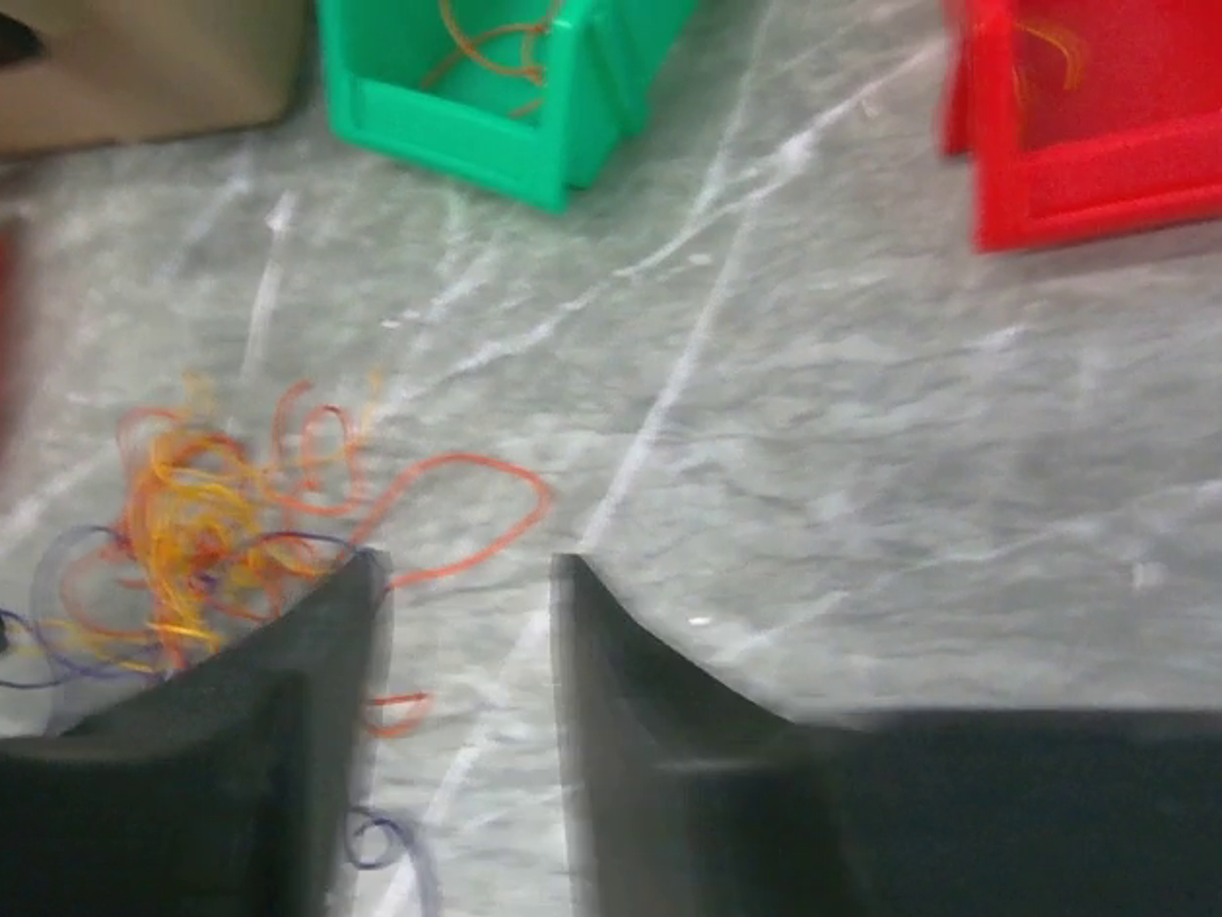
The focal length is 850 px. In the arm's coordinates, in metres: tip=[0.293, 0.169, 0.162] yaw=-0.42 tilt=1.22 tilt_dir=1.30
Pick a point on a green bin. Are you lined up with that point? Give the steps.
Green bin: pixel (521, 136)
Where the gripper would land, going straight down: (655, 650)
Offset right in the picture ~ -0.028 m
Offset up in the picture ~ 0.180 m
Picture right, in the arm's axes = (cos(yaw), sin(yaw)) = (cos(-0.42), sin(-0.42)) = (0.913, -0.408)
Picture up, in the arm's axes = (-sin(yaw), cos(yaw)) = (0.408, 0.913)
Move = offset right * picture right + offset up * picture up = -0.028 * (0.913, -0.408) + 0.180 * (0.408, 0.913) = (0.048, 0.176) m
Target = tip + move = (0.293, 0.169) + (0.048, 0.176) = (0.341, 0.345) m
Length of the move = sqrt(0.048**2 + 0.176**2) = 0.182 m
Lined up (within 0.02 m)? 0.182 >= 0.02, so no
